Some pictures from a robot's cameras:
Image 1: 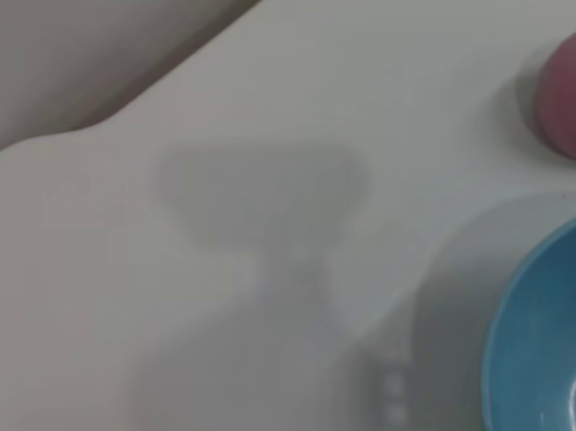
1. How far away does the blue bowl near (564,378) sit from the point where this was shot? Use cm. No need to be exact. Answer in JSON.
{"answer_cm": 29}
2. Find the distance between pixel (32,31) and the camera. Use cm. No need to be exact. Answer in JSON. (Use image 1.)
{"answer_cm": 32}
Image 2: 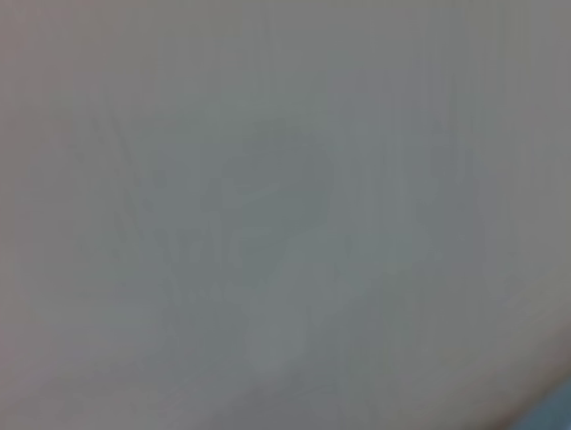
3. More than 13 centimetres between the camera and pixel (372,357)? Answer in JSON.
{"answer": true}
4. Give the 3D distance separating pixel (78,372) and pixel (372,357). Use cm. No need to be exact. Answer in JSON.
{"answer_cm": 13}
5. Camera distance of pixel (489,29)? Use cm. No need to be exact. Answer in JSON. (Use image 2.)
{"answer_cm": 25}
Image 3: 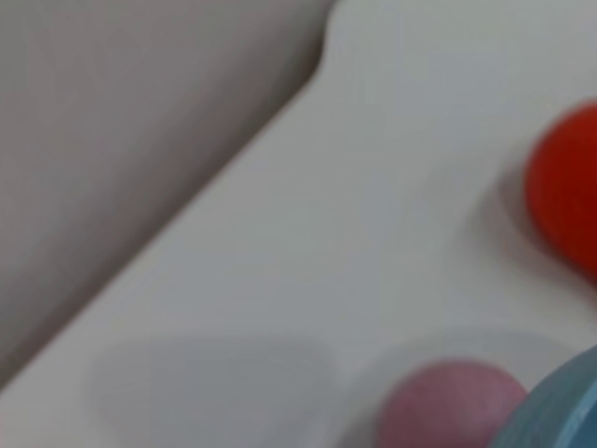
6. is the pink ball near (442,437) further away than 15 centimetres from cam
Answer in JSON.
{"answer": true}
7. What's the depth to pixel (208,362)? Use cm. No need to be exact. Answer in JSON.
{"answer_cm": 33}
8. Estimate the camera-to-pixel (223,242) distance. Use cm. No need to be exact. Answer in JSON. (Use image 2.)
{"answer_cm": 24}
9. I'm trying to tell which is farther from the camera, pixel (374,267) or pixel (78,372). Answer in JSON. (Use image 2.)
{"answer": "pixel (374,267)"}
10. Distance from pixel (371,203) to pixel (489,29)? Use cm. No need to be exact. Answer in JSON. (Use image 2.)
{"answer_cm": 6}
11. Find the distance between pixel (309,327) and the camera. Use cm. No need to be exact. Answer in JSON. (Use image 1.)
{"answer_cm": 31}
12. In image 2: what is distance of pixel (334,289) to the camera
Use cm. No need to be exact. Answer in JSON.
{"answer_cm": 28}
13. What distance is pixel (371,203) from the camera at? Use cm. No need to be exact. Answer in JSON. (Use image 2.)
{"answer_cm": 27}
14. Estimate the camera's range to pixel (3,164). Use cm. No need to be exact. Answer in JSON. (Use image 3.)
{"answer_cm": 30}
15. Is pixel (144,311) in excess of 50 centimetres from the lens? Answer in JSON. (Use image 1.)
{"answer": false}
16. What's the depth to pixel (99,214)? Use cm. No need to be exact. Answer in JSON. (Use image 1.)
{"answer_cm": 34}
